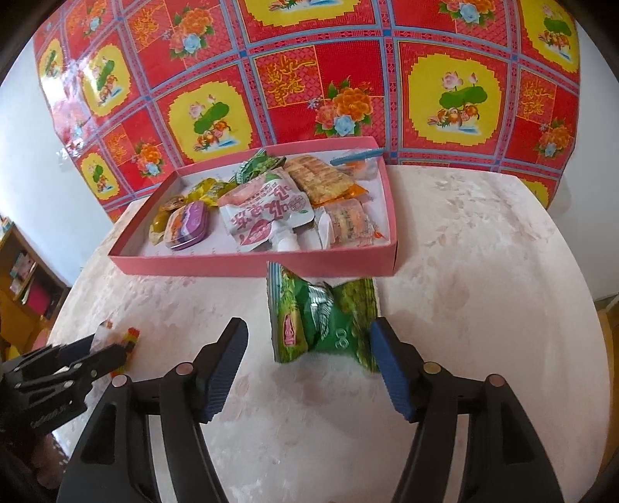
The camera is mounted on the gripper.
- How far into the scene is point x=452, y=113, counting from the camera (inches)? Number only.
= 7.5
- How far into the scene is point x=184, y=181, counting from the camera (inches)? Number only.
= 12.0
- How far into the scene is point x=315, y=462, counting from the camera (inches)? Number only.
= 3.5
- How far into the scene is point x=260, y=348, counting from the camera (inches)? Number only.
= 5.5
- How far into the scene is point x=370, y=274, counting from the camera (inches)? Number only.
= 6.1
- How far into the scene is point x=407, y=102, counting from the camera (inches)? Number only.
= 7.7
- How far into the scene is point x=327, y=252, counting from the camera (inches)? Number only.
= 5.4
